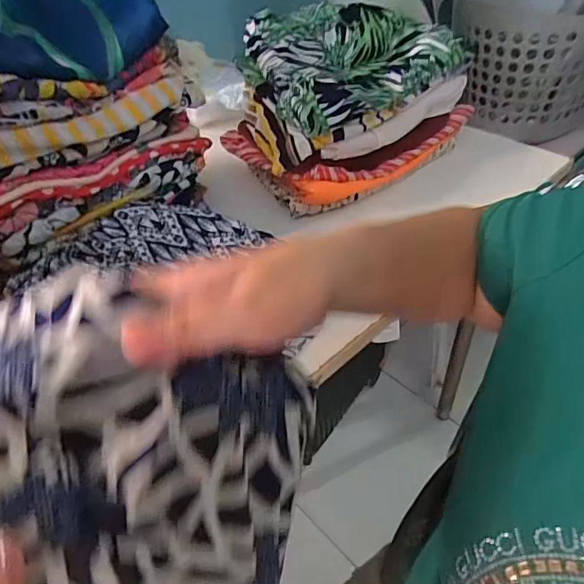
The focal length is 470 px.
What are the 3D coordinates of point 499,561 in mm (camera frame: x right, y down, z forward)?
(102, 133, 226)

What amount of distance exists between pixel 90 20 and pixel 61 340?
0.393 meters

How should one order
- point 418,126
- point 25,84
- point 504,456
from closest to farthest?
point 504,456 < point 25,84 < point 418,126

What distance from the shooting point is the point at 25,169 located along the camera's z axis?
0.428 metres

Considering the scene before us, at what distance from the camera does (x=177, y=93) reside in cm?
50.9

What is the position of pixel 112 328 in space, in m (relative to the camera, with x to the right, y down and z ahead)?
(-0.081, 0.016, 0.210)

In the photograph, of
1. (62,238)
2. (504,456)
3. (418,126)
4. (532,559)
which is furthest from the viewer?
(418,126)

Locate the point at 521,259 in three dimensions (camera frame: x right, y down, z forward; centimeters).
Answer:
(14.7, -2.1, 29.9)

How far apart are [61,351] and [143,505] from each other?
77 mm

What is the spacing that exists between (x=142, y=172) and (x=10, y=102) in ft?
0.437

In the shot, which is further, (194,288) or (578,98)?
(578,98)

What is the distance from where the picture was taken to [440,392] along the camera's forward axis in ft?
3.686

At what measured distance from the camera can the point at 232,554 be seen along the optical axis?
0.220m

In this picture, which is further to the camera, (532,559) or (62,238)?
(62,238)

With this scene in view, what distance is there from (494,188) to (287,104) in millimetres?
320

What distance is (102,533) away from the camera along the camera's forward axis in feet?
0.628

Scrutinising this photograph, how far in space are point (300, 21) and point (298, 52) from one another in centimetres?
6.1

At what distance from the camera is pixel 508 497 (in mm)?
244

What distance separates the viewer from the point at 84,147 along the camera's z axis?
457mm

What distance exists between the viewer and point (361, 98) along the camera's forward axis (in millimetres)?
537

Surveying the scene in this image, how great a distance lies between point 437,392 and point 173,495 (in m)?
1.014

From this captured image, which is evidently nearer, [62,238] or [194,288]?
[194,288]

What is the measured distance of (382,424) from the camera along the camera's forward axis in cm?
116.2
